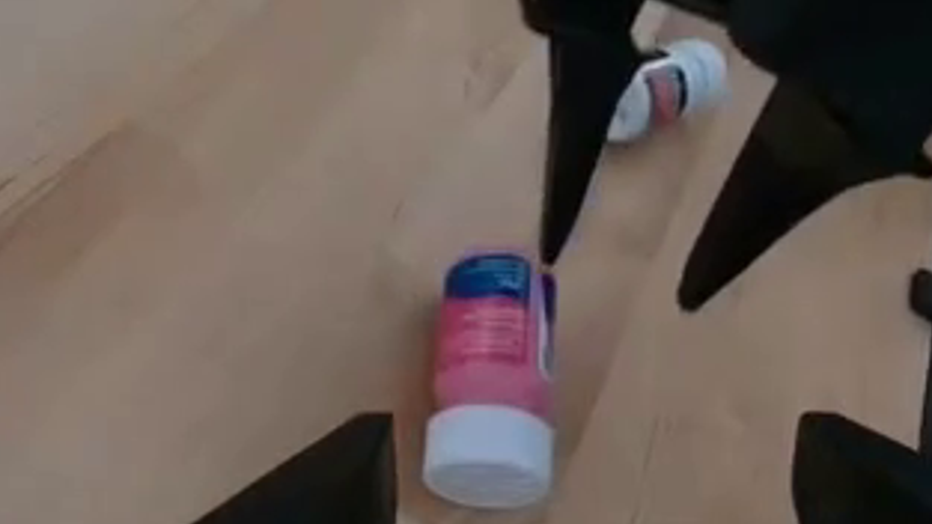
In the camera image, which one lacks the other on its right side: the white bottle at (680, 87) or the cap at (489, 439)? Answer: the white bottle
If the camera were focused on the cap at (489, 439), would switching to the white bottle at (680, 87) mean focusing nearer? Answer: no
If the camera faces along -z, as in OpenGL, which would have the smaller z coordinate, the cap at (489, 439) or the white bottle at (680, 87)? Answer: the white bottle
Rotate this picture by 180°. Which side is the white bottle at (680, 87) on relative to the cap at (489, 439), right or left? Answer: left
